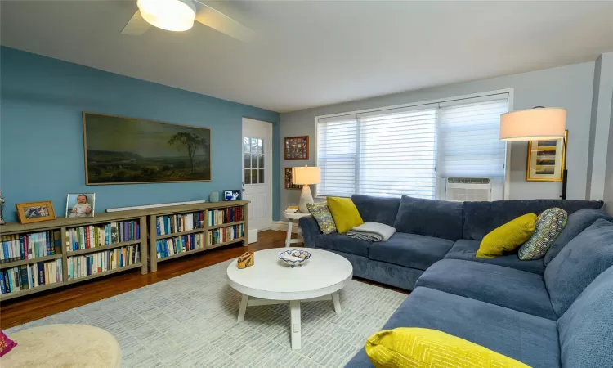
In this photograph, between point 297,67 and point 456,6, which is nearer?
point 456,6

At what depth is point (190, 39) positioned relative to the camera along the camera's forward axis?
2299 millimetres

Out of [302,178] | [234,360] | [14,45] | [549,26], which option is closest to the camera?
[234,360]

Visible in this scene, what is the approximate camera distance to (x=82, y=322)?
2068 mm

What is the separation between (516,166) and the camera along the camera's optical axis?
3.13 meters

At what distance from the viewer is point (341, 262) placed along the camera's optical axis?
2.32 m

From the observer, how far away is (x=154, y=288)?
271 cm

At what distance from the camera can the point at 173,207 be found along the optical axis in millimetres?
3453

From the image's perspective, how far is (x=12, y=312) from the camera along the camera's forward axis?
2.21 meters

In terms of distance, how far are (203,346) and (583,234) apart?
8.31 feet

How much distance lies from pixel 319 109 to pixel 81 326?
167 inches

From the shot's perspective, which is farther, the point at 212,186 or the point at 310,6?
the point at 212,186

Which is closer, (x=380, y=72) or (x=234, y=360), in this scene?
(x=234, y=360)

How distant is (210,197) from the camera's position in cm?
411

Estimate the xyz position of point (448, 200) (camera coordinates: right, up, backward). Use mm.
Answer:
(1900, -224, -3555)

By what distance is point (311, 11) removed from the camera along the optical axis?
1.88 m

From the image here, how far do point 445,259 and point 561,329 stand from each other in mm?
1119

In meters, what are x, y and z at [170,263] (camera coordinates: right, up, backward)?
(-1.78, -1.04, -3.47)

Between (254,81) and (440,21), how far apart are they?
2162mm

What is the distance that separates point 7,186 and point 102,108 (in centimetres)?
117

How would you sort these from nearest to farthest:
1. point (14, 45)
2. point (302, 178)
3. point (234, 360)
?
point (234, 360) → point (14, 45) → point (302, 178)

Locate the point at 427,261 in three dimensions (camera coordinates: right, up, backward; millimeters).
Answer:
(1123, -720, -2473)

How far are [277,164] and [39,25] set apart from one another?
367 centimetres
